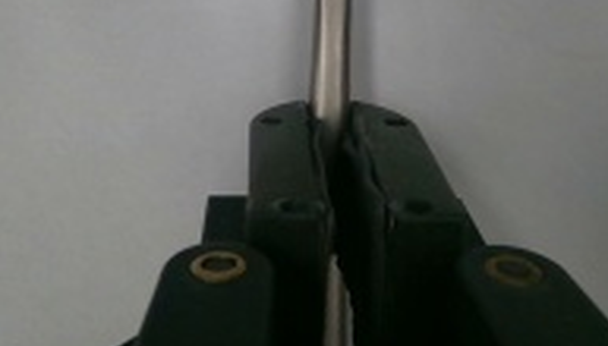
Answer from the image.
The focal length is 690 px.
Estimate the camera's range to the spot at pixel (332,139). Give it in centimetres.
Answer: around 9.6 cm
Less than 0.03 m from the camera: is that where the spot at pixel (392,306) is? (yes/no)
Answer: no
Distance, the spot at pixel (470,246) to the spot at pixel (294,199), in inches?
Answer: around 0.8 in
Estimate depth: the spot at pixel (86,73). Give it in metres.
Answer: around 0.110 m
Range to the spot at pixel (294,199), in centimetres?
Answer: around 7.6 cm
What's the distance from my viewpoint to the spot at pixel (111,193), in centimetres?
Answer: around 11.3 cm
